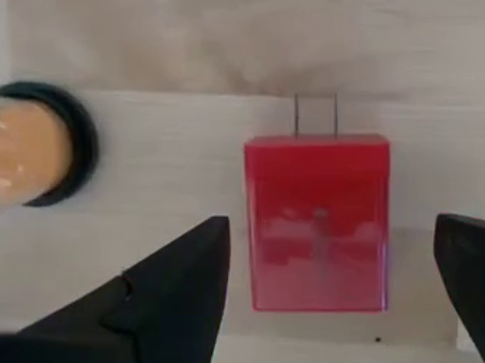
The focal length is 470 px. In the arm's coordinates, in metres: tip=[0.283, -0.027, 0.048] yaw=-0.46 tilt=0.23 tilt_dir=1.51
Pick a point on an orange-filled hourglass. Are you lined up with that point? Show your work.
Orange-filled hourglass: at (12, 151)
Where the gripper would land: (340, 201)
Gap right in the picture ~ -0.101 m
Gap up in the picture ~ 0.015 m
Picture right, in the arm's axes = (cos(yaw), sin(yaw)) = (cos(-0.46), sin(-0.46)) = (0.896, -0.444)
Picture up, in the arm's axes = (-sin(yaw), cos(yaw)) = (0.444, 0.896)
Move = gap right * picture right + gap up * picture up = -0.101 * (0.896, -0.444) + 0.015 * (0.444, 0.896) = (-0.084, 0.058) m
Goal = tip + move = (0.283, -0.027) + (-0.084, 0.058) = (0.199, 0.031) m
Length of the move = sqrt((-0.084)**2 + 0.058**2) = 0.102 m
Lined up (within 0.02 m)? 0.102 >= 0.02, so no
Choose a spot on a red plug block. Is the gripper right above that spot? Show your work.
Red plug block: at (319, 224)
Where the gripper would land: (340, 201)
Gap right in the picture ~ -0.006 m
Gap up in the picture ~ -0.008 m
Picture right, in the arm's axes = (cos(yaw), sin(yaw)) = (cos(-0.46), sin(-0.46)) = (0.896, -0.444)
Picture up, in the arm's axes = (-sin(yaw), cos(yaw)) = (0.444, 0.896)
Move = gap right * picture right + gap up * picture up = -0.006 * (0.896, -0.444) + (-0.008) * (0.444, 0.896) = (-0.009, -0.005) m
Goal = tip + move = (0.283, -0.027) + (-0.009, -0.005) = (0.274, -0.032) m
Length of the move = sqrt((-0.009)**2 + (-0.005)**2) = 0.010 m
Lined up (within 0.02 m)? 0.010 < 0.02, so yes
